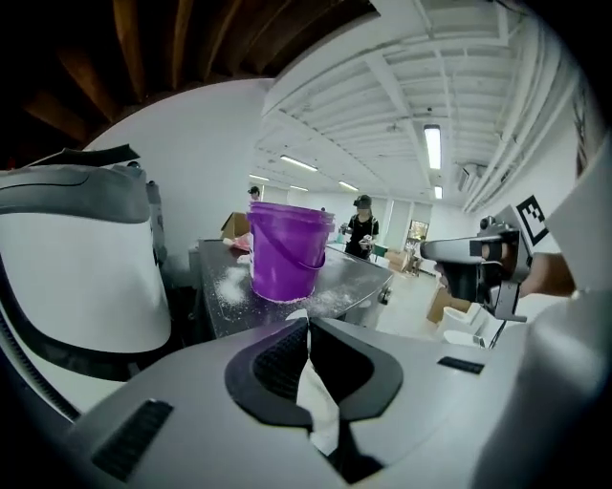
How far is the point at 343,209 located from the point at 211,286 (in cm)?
515.9

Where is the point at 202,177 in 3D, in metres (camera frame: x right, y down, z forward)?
(-0.934, -0.629, 1.068)

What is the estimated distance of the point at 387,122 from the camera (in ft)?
5.228

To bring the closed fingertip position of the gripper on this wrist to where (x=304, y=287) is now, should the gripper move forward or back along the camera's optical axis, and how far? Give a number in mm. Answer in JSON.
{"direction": "forward", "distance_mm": 150}

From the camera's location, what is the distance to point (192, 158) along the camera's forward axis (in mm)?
945

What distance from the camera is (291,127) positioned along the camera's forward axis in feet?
6.785

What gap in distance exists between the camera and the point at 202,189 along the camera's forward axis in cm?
110.6

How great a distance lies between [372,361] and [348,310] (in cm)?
22.2

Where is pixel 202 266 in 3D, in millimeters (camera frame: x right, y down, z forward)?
(-252, 50, 307)

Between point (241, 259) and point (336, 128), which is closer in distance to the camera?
point (241, 259)

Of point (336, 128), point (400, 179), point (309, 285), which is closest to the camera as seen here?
point (309, 285)

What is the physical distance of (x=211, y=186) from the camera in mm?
1161

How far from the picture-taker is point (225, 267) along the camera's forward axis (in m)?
0.329

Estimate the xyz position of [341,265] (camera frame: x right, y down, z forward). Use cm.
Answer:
(12.9, 7.0, 50.3)

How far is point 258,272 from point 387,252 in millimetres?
5148

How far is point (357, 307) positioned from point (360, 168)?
429.4cm

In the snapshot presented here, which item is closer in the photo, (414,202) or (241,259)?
(241,259)

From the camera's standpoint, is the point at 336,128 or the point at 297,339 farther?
the point at 336,128

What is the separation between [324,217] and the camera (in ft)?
0.733

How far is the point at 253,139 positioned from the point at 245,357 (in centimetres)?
180.0

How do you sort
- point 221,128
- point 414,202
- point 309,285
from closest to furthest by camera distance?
point 309,285, point 221,128, point 414,202

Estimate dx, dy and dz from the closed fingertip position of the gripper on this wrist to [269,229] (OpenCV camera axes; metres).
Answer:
(-0.062, -0.078, 0.098)

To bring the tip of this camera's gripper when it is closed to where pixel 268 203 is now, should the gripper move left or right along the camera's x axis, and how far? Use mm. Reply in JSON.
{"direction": "left", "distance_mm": 63}

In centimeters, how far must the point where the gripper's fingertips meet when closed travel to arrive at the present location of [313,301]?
16.3

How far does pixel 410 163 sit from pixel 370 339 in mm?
3849

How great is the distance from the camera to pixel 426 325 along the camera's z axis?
1.712 meters

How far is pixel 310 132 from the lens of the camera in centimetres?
233.7
